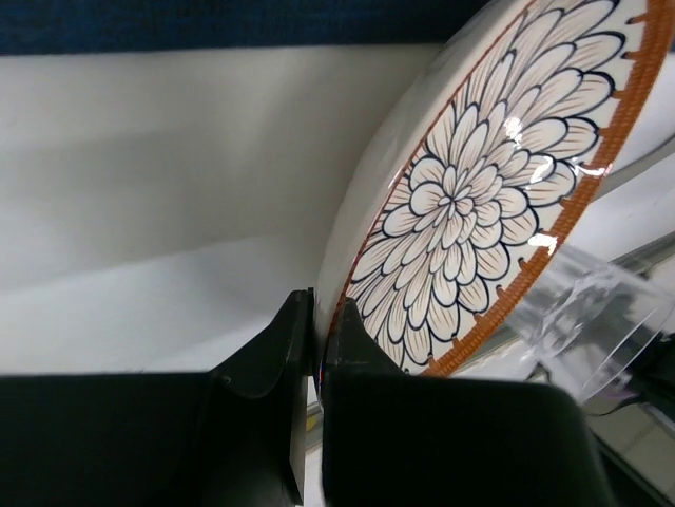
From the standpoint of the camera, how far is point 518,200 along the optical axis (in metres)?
0.22

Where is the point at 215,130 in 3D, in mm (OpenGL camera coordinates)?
(-39, 41, -132)

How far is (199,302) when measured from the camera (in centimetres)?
16.8

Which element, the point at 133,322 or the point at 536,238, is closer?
the point at 133,322

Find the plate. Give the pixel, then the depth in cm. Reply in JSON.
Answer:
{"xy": [506, 136], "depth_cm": 19.2}

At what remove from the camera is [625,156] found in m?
0.30

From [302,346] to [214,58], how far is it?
0.283 ft

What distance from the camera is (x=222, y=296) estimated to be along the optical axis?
0.17 meters

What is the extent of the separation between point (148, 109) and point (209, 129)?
0.062 feet

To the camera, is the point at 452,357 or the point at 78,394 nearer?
the point at 78,394

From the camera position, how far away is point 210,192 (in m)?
0.14

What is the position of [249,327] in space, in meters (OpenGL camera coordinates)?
(-0.041, -0.033, -0.192)

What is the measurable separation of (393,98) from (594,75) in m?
0.10

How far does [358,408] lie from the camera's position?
3.3 centimetres

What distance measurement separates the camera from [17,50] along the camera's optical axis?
3.75 inches

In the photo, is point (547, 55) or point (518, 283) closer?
point (547, 55)

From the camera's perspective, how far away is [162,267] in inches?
5.92
